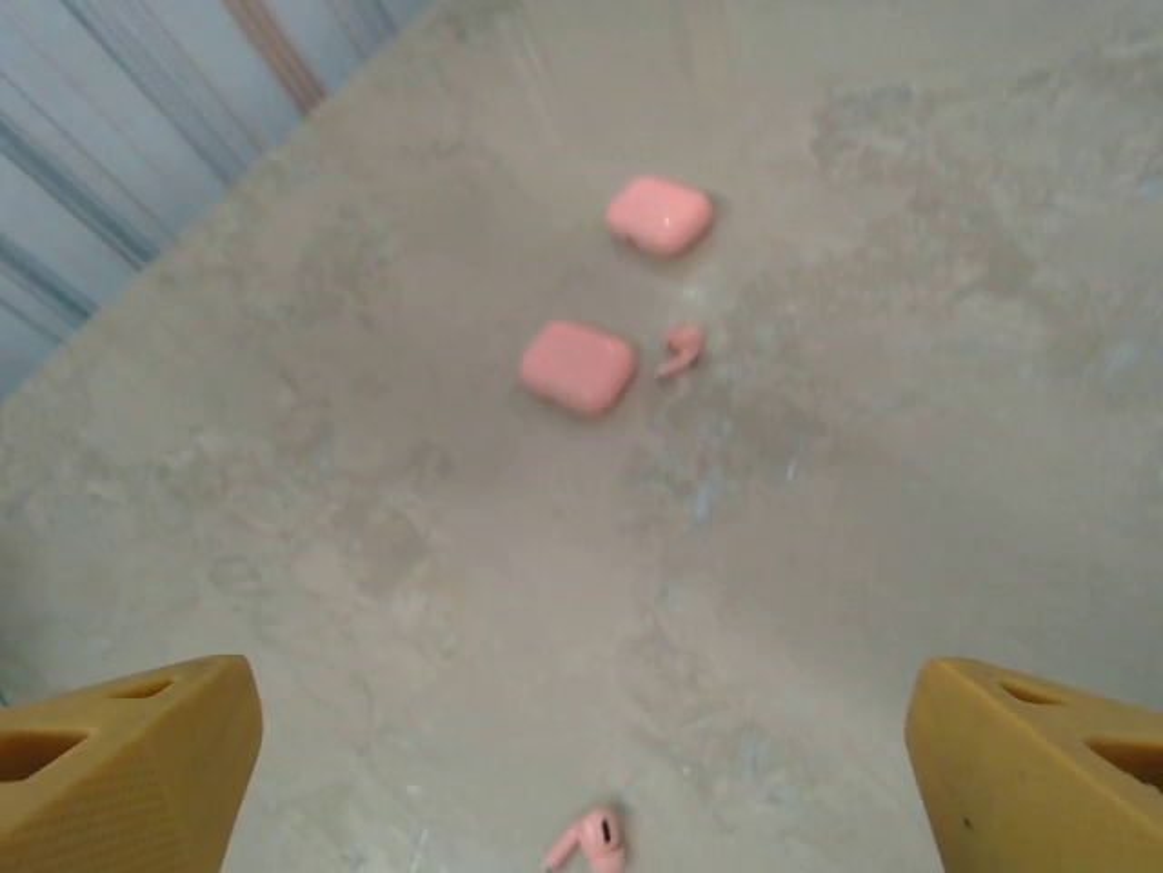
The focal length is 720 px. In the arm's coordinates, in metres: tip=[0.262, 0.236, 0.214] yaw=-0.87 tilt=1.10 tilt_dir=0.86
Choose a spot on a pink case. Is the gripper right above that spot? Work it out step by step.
Pink case: at (656, 213)
Spot straight below the gripper: (757, 836)
Offset right in the picture: about -0.012 m
Offset up in the picture: about 0.305 m
Picture right, in the arm's axes = (cos(yaw), sin(yaw)) = (cos(-0.87), sin(-0.87)) = (0.645, -0.764)
Picture up, in the arm's axes = (-sin(yaw), cos(yaw)) = (0.764, 0.645)
Move = offset right * picture right + offset up * picture up = -0.012 * (0.645, -0.764) + 0.305 * (0.764, 0.645) = (0.225, 0.206) m
Goal = tip + move = (0.262, 0.236) + (0.225, 0.206) = (0.487, 0.442) m
Length of the move = sqrt(0.225^2 + 0.206^2) = 0.305 m
Lined up (within 0.02 m)? 0.305 >= 0.02, so no
